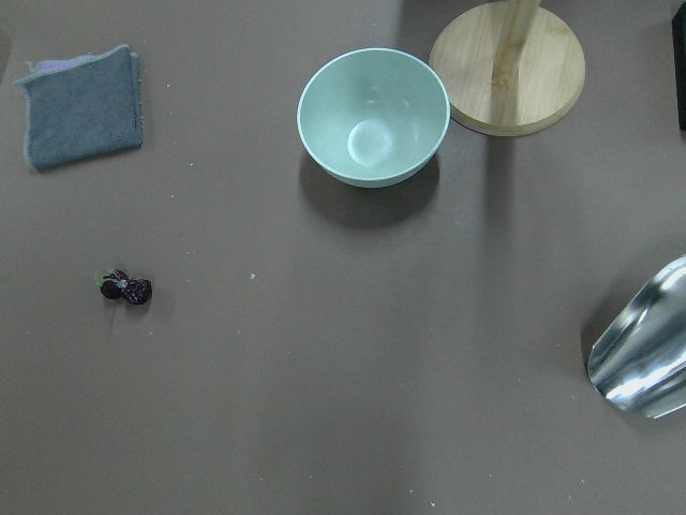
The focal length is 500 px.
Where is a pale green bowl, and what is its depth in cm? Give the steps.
Location: (375, 106)
Opposite edges: (322, 167), (425, 63)
Span in pixels = √((425 − 322)² + (167 − 63)²) = 146 px
Actual span ≈ 13.1 cm
Depth = focal length × actual span / span in pixels = 500 × 13.1 / 146 = 44.9 cm
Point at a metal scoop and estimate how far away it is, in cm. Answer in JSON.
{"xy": [637, 359], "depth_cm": 38.8}
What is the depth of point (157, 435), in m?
0.432
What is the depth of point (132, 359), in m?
0.454
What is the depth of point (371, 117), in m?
0.485
